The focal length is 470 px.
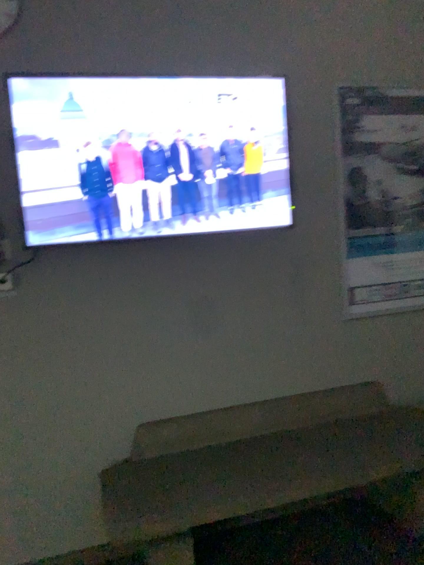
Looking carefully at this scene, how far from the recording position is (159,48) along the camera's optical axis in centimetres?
216

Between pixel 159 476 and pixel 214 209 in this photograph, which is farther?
pixel 214 209

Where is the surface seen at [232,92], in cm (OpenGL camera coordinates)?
(10, 86, -220)

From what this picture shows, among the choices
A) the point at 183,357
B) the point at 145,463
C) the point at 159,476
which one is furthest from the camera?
the point at 183,357

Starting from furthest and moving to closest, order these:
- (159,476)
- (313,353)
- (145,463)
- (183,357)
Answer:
1. (313,353)
2. (183,357)
3. (145,463)
4. (159,476)

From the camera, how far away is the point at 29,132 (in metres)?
2.00

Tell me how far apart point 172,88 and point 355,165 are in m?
1.04

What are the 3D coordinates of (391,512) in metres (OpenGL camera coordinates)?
(0.88, -1.15, -2.30)

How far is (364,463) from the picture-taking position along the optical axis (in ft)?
6.56

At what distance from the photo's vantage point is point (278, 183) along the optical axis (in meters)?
2.29

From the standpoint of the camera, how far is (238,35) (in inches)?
89.8

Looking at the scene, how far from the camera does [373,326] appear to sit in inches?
101

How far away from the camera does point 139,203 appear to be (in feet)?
6.93

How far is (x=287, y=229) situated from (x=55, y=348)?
125cm

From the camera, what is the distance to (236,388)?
2383 mm

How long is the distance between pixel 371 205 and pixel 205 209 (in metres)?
0.93

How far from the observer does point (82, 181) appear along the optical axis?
2033 mm

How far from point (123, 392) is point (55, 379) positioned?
0.32 metres

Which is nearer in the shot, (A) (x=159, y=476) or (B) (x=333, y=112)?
(A) (x=159, y=476)

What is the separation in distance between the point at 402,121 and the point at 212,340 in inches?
61.0

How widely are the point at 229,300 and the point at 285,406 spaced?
2.04 ft

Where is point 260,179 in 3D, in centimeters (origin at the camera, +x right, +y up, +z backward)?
(24, 47, -226)

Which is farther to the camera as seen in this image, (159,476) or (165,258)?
(165,258)
